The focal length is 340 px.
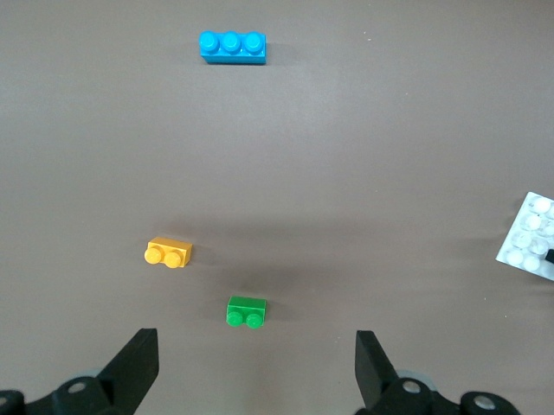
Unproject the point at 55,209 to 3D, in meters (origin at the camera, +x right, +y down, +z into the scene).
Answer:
(-0.380, -0.003, 0.564)

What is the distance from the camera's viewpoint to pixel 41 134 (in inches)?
21.30

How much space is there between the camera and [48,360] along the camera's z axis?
2.020 feet

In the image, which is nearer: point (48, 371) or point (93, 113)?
point (93, 113)

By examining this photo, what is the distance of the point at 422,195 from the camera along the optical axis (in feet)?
1.831

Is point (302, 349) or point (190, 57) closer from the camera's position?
point (190, 57)

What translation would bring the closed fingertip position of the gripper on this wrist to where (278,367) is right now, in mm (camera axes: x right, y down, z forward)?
(8, 226, 453)

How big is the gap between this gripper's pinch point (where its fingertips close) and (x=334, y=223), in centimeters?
41.8

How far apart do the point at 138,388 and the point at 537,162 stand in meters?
0.655

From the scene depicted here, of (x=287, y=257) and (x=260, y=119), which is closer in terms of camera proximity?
(x=260, y=119)

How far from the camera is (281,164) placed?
1.803ft

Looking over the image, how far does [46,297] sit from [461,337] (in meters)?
0.752

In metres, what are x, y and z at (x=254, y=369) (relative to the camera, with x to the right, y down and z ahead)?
(-0.047, 0.294, 0.619)

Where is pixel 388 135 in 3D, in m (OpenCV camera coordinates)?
(0.175, -0.123, 0.540)

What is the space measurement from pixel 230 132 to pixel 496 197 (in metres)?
0.455

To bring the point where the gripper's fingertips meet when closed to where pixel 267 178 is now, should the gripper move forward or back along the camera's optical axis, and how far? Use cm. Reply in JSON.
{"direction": "forward", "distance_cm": 39.0}

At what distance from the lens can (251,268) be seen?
0.582 metres

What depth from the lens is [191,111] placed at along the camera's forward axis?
0.535m

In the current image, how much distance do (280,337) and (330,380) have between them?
12.8 centimetres

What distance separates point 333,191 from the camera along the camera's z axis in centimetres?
55.7

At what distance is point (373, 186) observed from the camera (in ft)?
1.823

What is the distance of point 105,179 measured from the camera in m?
0.555

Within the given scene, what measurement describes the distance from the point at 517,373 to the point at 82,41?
941 millimetres

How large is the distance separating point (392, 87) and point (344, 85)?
3.02 inches

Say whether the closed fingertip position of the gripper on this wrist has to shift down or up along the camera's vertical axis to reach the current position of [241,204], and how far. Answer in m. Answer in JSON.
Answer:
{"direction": "up", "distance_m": 0.074}

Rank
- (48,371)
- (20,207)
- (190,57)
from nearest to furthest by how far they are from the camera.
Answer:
(190,57) < (20,207) < (48,371)

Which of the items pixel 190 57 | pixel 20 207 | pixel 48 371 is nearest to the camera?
pixel 190 57
